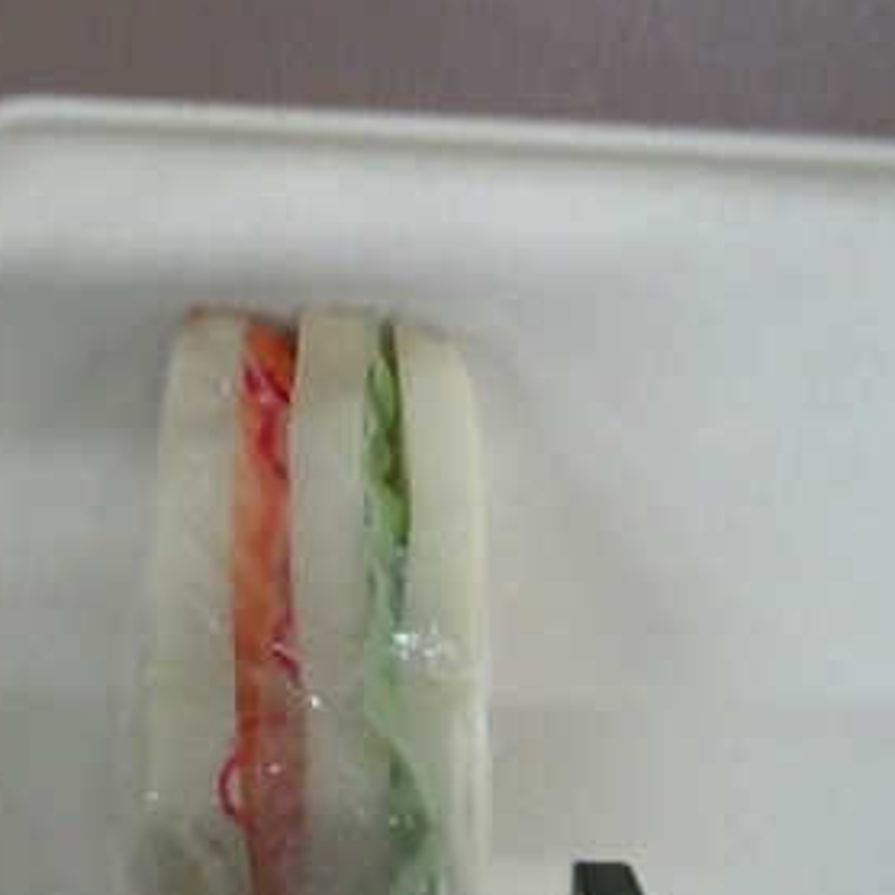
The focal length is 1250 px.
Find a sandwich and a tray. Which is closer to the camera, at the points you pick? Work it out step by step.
Sandwich: pixel (317, 774), depth ~ 16.1 cm
Tray: pixel (880, 545), depth ~ 21.8 cm
Compare the depths: 16.1 < 21.8
Closer: sandwich
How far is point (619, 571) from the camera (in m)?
0.223
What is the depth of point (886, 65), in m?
0.198
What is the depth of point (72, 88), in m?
0.207
